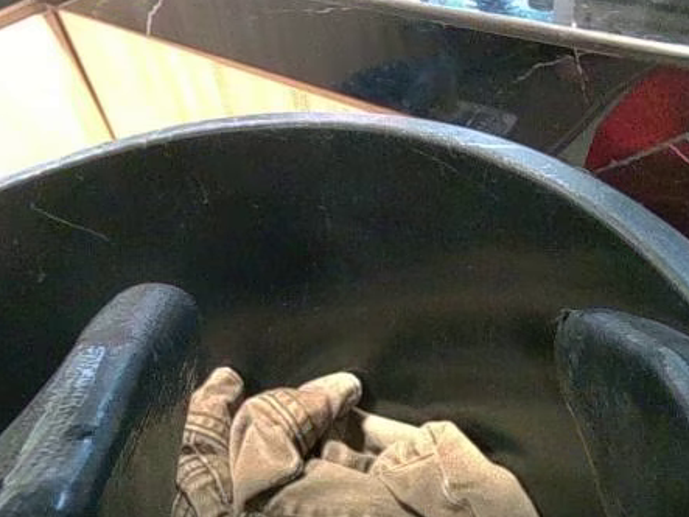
What is the Euclidean distance between the spot at pixel (x=688, y=168) and the crumpled tan garment @ (x=352, y=481)?
26.8 centimeters
Depth estimate for the crumpled tan garment @ (x=352, y=481), please.
24.0 centimeters
Between the spot at pixel (x=445, y=153) and the spot at pixel (x=688, y=168), what's closest to the camera?
The spot at pixel (x=445, y=153)
What's the camera's distance to the spot at pixel (x=170, y=327)?
8.6 centimeters
Find the distance between the spot at pixel (x=542, y=63) and the camera.
38.9 centimeters
What's the z-distance of the spot at pixel (x=624, y=382) from the camera?
8.3 centimeters
Compute the depth of the spot at pixel (x=658, y=369) in camera coordinates.
7.4 centimeters
